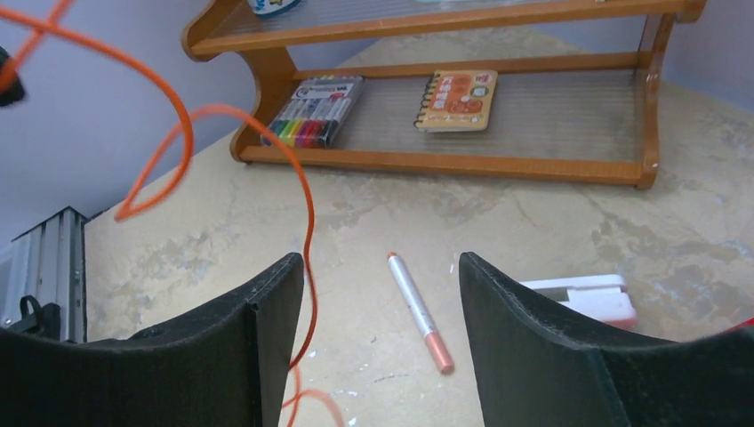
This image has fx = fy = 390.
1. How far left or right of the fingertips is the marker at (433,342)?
right by 1.7 inches
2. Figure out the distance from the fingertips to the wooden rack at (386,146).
13.0 inches
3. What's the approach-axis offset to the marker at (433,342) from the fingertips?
1.5 inches
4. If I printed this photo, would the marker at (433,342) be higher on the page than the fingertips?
no
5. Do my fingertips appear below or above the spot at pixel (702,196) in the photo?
below
